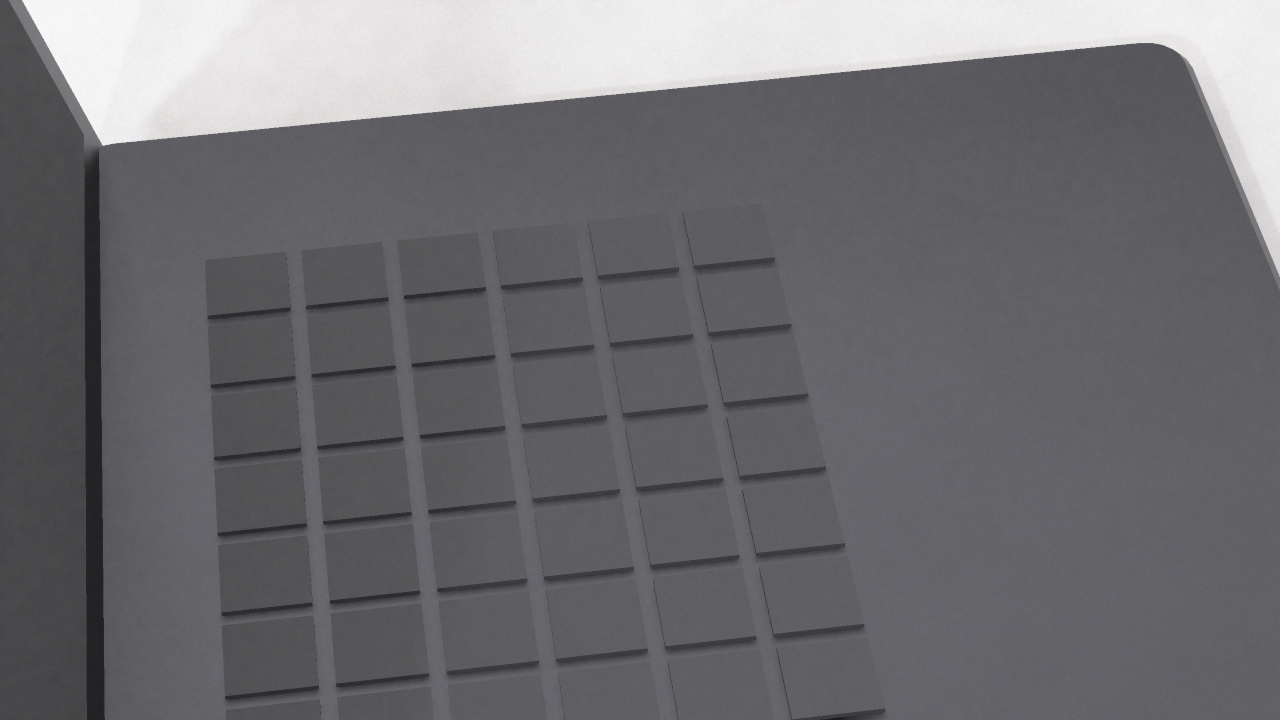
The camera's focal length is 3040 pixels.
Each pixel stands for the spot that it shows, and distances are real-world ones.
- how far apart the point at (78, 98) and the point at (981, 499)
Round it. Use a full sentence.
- Going straight from the point at (78, 98) to the point at (981, 499) covers 23 cm.
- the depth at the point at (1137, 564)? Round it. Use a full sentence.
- In camera coordinates, the point at (1137, 564) has a depth of 54 cm.
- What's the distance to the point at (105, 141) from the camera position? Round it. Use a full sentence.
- The distance from the camera to the point at (105, 141) is 64 cm.
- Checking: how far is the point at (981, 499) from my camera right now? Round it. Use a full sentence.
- In this image, the depth of the point at (981, 499) is roughly 55 cm.
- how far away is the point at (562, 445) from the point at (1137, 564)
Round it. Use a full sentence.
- The distance of the point at (1137, 564) from the point at (562, 445) is about 11 cm.
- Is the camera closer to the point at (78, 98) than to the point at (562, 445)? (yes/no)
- no
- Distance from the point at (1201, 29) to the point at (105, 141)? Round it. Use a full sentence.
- The 3D distance between the point at (105, 141) and the point at (1201, 29) comes to 24 cm.
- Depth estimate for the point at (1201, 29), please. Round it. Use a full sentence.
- The camera is separated from the point at (1201, 29) by 66 cm.
